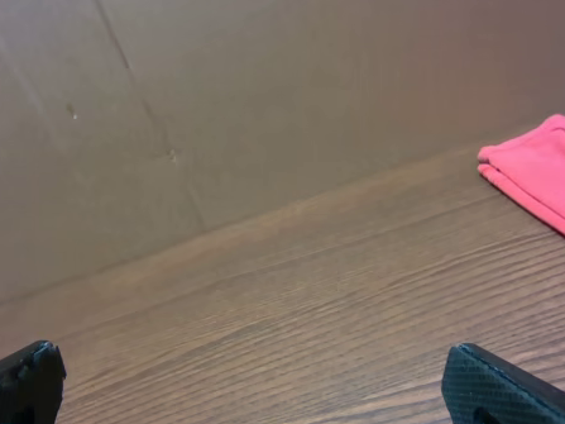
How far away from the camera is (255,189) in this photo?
62.7 centimetres

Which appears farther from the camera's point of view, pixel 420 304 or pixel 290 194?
pixel 290 194

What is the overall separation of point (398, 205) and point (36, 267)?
22.53 inches

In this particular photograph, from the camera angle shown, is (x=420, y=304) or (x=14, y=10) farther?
(x=14, y=10)

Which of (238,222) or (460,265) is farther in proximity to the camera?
(238,222)

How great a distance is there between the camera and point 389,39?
55.9 centimetres

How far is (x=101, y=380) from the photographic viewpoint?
407 millimetres

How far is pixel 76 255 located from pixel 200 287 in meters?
0.269

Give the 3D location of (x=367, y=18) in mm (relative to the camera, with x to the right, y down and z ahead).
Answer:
(110, -253, 545)

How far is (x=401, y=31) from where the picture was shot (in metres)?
0.556

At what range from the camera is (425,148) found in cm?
62.8

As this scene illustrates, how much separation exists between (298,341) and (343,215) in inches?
8.73

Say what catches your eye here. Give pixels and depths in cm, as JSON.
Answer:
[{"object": "cardboard wall", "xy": [230, 101], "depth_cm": 57.0}]

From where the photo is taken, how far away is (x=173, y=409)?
0.344 m

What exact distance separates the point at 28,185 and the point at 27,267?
0.489 ft

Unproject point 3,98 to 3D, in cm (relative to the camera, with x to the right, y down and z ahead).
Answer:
(-38.2, -15.6, 53.1)

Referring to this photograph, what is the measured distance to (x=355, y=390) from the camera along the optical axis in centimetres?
30.6

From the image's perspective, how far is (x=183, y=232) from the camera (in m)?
0.645
